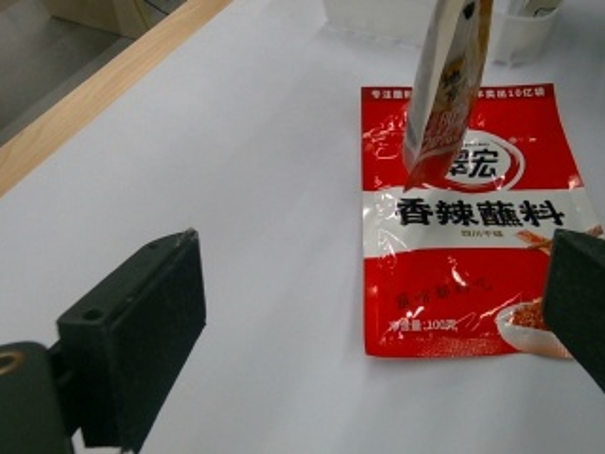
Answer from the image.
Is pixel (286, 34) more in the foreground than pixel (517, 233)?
No.

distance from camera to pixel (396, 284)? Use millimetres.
243 millimeters.

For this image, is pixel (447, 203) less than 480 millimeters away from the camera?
Yes.

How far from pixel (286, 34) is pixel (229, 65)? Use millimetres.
71 millimeters.

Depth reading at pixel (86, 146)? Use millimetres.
374 millimeters.

